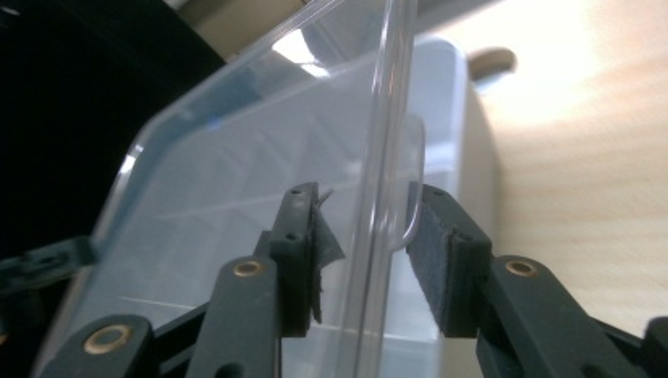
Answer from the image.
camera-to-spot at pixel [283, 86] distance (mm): 241
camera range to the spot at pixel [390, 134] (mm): 96
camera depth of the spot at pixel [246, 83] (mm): 257
